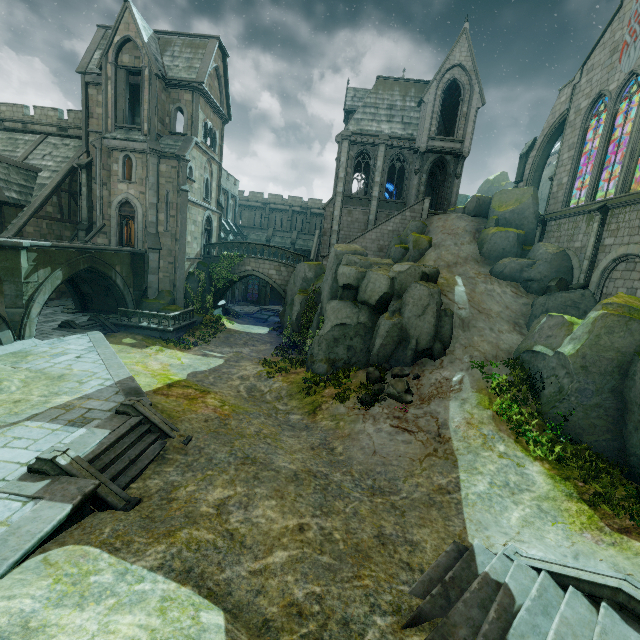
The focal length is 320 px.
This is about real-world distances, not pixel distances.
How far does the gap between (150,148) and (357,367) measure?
2171 cm

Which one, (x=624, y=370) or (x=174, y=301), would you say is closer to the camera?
(x=624, y=370)

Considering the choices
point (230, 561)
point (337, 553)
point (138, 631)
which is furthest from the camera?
point (337, 553)

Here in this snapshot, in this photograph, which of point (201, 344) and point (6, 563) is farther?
point (201, 344)

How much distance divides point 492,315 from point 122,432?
17.7 m

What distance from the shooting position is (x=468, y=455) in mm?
11414

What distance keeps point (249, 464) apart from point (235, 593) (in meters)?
3.97

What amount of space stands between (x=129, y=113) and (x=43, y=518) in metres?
35.5

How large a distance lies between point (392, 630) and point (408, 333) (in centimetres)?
1204

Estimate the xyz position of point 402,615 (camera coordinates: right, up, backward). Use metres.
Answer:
(1.58, -5.67, -6.14)

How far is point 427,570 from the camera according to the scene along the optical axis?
7.26 m

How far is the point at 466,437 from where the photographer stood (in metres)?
12.1

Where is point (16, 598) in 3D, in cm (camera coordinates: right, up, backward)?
(-469, -431, -495)

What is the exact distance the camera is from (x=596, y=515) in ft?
29.6

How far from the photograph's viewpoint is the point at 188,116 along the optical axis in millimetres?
25234

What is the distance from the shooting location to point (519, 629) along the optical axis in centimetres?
564

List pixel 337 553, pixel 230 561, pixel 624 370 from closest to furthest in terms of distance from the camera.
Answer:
pixel 230 561 < pixel 337 553 < pixel 624 370

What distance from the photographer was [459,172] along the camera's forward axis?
28859mm

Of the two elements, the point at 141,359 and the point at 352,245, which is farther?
the point at 352,245

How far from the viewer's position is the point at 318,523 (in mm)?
8320

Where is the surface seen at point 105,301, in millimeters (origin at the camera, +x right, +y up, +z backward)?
(-15679, 1352, -23391)

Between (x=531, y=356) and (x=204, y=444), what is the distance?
1427 centimetres

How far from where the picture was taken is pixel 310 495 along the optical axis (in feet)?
30.3
